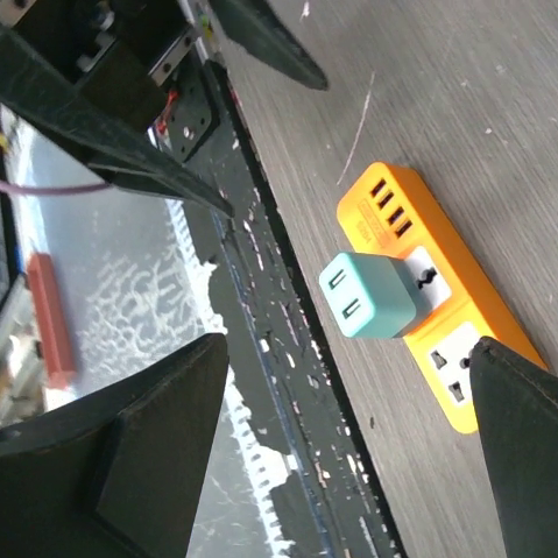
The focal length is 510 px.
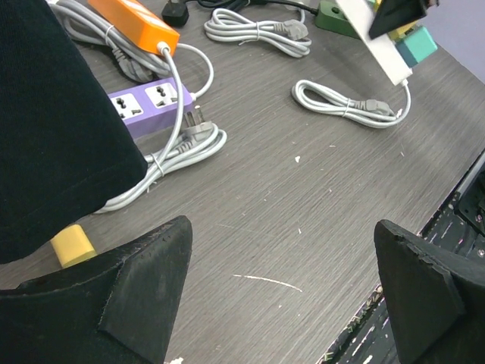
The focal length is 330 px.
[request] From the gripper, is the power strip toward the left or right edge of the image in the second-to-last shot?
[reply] right
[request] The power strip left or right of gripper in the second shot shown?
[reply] left
